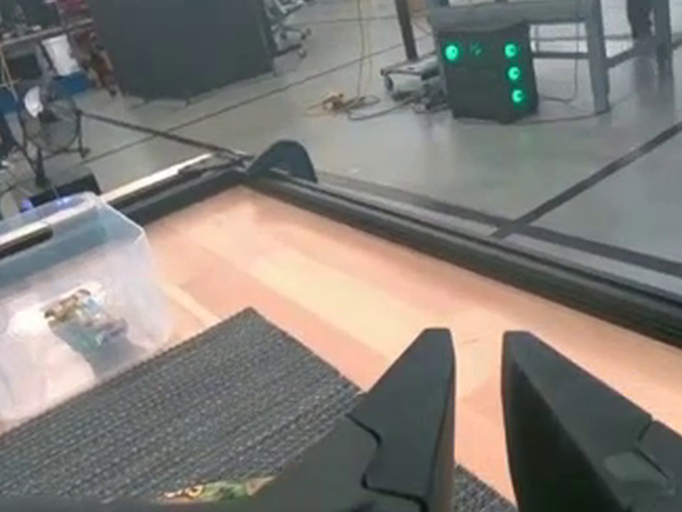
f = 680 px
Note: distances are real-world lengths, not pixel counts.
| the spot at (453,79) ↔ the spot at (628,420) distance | 142.3in |
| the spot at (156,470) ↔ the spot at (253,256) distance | 10.2in |
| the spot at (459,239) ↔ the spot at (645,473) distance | 17.3in |
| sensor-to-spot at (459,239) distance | 19.4in |
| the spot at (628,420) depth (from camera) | 2.7in |
